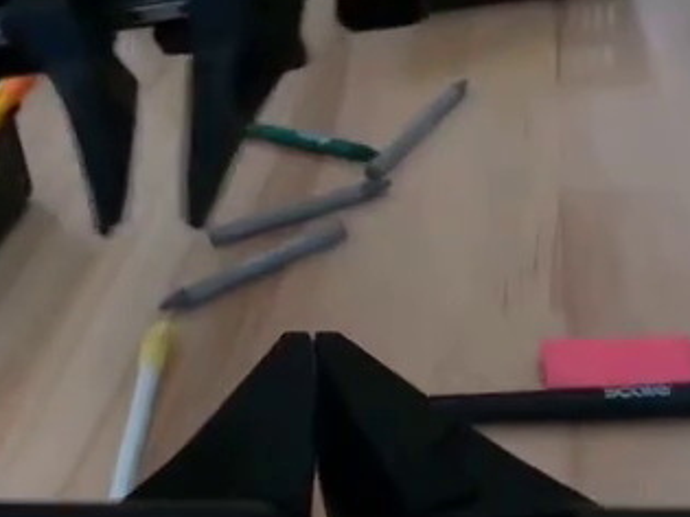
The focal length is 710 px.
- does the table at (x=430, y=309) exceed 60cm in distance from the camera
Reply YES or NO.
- NO
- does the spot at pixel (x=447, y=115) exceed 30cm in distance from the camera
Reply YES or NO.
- YES
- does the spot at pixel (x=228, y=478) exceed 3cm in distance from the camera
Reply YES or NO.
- YES
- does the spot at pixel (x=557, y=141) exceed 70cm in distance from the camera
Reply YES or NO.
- NO
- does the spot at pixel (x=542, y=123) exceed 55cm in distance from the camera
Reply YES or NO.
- NO
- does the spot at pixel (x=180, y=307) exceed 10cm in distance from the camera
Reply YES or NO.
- YES
